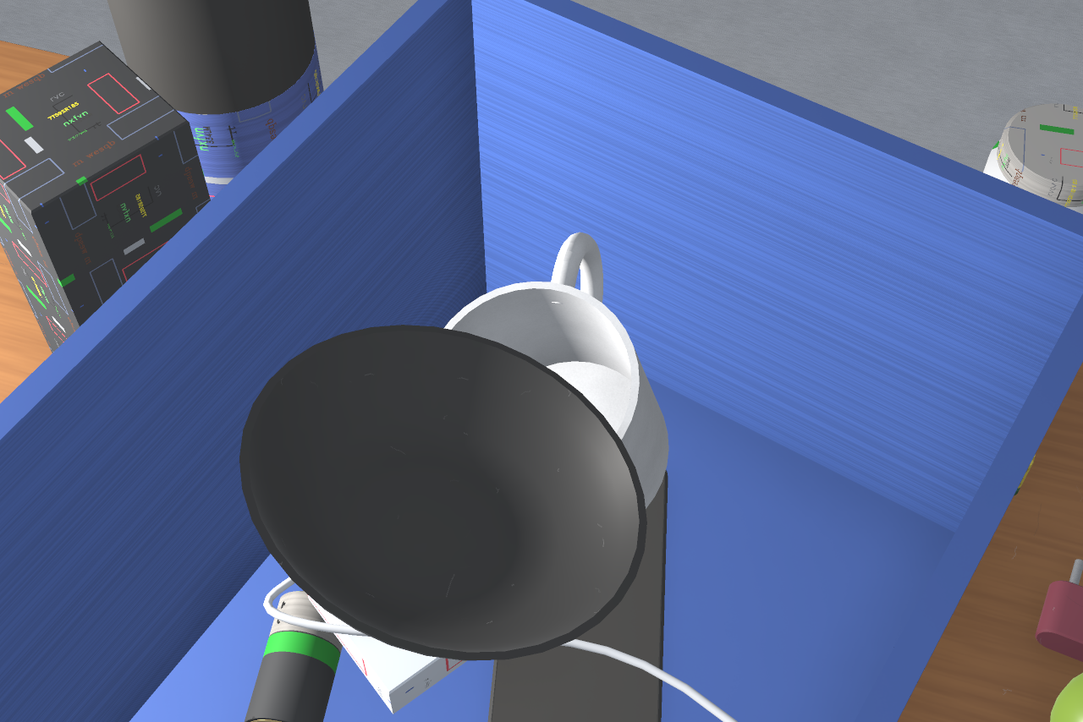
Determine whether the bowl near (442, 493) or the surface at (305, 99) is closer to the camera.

The bowl near (442, 493) is closest.

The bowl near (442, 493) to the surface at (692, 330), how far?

Approximately 215 millimetres.

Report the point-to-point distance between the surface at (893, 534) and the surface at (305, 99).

Estimated: 351 millimetres.

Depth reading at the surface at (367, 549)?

About 503 millimetres from the camera.

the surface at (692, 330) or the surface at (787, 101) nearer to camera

The surface at (787, 101).

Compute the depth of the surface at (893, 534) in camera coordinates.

That's 701 millimetres.

